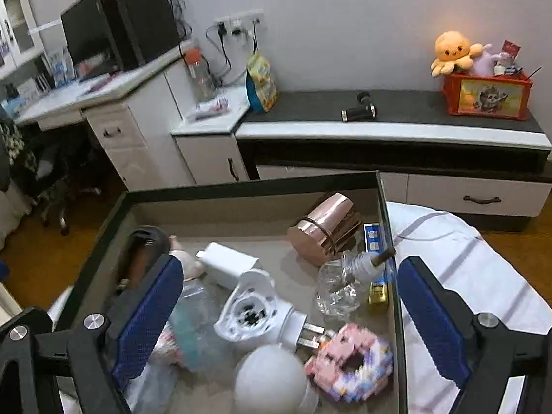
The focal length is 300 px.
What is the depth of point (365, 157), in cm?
102.2
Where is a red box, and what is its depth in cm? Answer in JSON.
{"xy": [498, 96], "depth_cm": 84.2}
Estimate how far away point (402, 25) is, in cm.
99.4
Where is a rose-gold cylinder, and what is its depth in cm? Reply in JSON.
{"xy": [322, 233], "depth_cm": 23.9}
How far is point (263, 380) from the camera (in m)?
0.131
